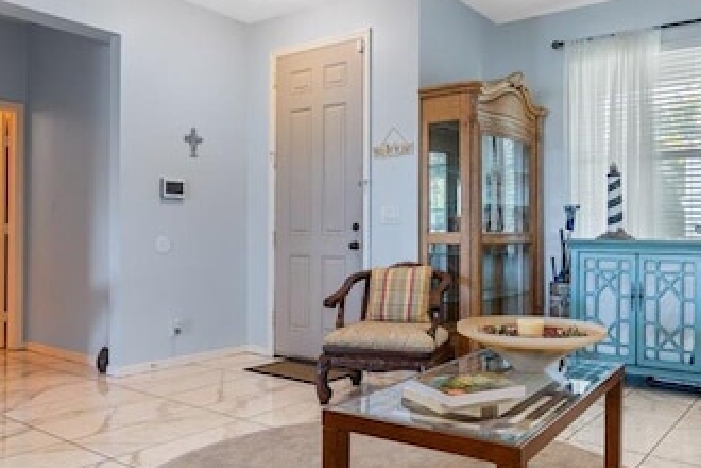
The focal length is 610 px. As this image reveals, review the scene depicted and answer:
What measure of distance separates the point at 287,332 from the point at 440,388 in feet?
10.2

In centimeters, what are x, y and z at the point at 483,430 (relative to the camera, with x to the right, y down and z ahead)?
(35, 51, 157)

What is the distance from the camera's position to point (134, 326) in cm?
440

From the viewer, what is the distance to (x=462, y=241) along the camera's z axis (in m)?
3.93

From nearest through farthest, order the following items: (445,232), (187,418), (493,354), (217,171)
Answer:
(493,354) → (187,418) → (445,232) → (217,171)

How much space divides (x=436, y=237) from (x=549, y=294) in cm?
117

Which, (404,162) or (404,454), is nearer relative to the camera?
(404,454)

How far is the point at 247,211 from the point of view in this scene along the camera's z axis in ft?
16.8

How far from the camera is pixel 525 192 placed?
14.7 feet

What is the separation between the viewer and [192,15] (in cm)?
477

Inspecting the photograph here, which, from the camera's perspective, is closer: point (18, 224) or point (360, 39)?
point (360, 39)

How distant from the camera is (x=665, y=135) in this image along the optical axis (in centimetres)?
414

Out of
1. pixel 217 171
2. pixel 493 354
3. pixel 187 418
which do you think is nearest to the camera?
pixel 493 354

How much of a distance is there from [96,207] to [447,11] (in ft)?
9.64

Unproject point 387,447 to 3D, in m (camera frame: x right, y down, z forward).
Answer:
(0.18, 1.00, 2.87)

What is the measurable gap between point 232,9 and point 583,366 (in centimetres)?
383

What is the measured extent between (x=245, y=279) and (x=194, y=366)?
86cm

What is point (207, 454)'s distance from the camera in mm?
2795

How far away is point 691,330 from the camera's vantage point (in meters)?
3.60

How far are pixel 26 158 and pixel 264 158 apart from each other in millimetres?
1994

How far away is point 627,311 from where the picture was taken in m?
3.81

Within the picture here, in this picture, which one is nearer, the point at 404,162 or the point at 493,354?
the point at 493,354

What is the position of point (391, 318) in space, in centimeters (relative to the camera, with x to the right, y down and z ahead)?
(27, 52, 381)
